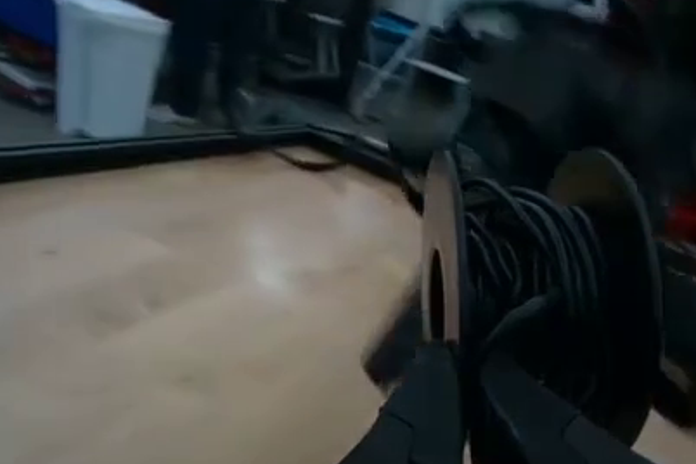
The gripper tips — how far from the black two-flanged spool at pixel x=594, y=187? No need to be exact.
around 59 mm
